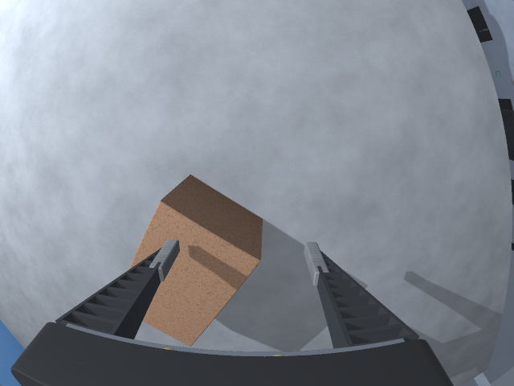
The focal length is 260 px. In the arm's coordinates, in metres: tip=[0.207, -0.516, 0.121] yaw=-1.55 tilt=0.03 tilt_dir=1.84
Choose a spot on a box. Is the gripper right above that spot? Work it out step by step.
Box: at (202, 256)
Spot straight below the gripper: (249, 204)
Error right in the picture ≈ -0.026 m
Error up in the picture ≈ -0.011 m
Picture right, in the arm's axes = (cos(yaw), sin(yaw)) = (cos(-1.55), sin(-1.55)) = (0.021, -1.000)
Picture up, in the arm's axes = (-sin(yaw), cos(yaw)) = (1.000, 0.021)
Move = error right * picture right + error up * picture up = -0.026 * (0.021, -1.000) + (-0.011) * (1.000, 0.021) = (-0.012, 0.026) m
New position = tip + move = (0.207, -0.516) + (-0.012, 0.026) = (0.195, -0.490) m
Distance to move = sqrt((-0.012)^2 + 0.026^2) = 0.029 m
Lined up (within 0.02 m)? 0.029 >= 0.02, so no
